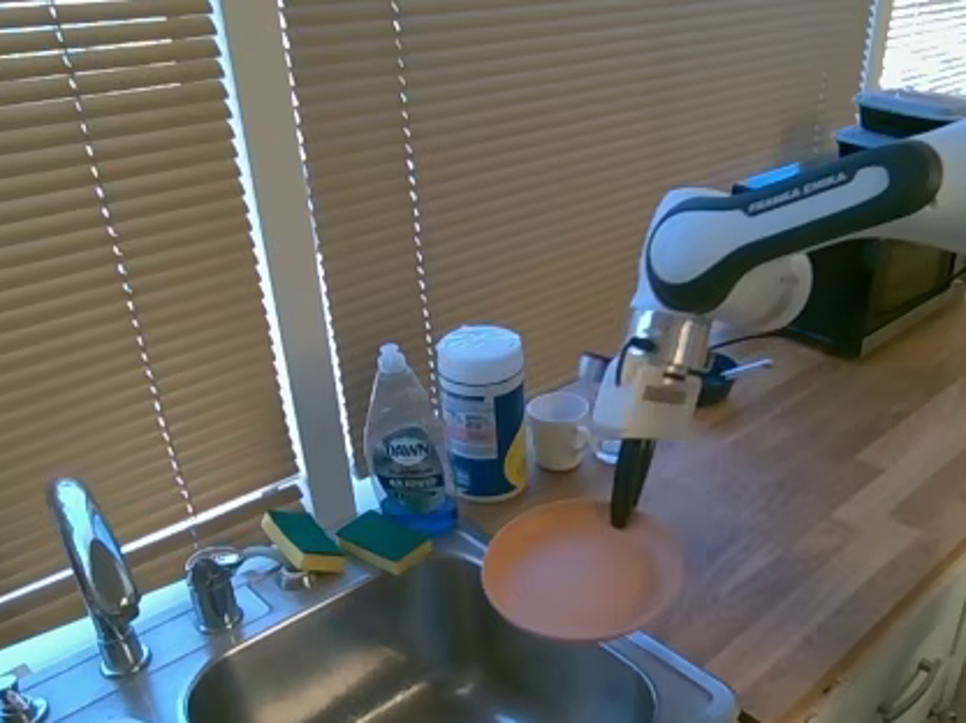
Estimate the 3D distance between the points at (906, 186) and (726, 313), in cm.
19.3
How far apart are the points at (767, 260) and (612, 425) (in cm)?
21.3
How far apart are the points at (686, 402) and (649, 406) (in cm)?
11.1
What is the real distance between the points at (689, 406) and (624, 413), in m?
0.18
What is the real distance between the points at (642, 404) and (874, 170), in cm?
30.4
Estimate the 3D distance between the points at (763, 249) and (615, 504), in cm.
32.9
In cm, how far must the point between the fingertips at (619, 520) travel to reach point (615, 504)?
2.0
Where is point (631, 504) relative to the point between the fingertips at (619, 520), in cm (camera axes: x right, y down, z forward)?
1.1, -1.8, -1.6
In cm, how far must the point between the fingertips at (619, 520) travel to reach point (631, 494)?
3.6
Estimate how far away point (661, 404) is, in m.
0.96
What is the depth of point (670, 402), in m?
0.98
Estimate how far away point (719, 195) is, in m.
0.92
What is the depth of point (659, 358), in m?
0.93
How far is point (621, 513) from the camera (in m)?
0.98
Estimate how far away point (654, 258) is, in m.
0.82
